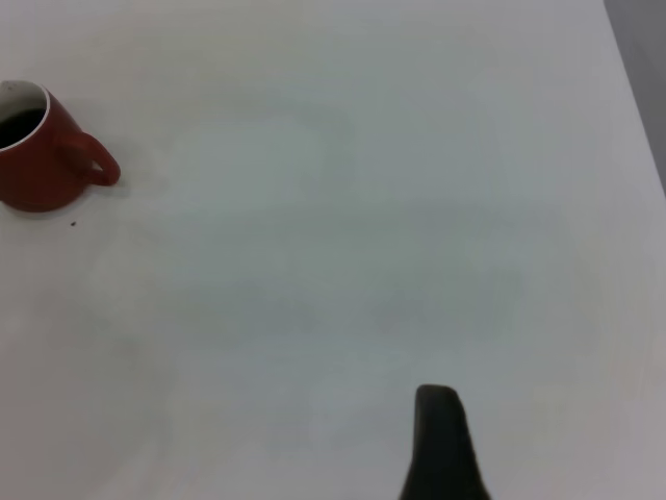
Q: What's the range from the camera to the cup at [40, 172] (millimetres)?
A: 526 millimetres
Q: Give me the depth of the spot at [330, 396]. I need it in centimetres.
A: 48.4 centimetres
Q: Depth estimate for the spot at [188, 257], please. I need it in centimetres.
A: 54.8 centimetres
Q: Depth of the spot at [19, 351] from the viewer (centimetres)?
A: 50.9 centimetres
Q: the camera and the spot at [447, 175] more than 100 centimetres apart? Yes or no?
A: No
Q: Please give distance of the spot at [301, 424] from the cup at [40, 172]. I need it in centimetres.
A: 29.6 centimetres
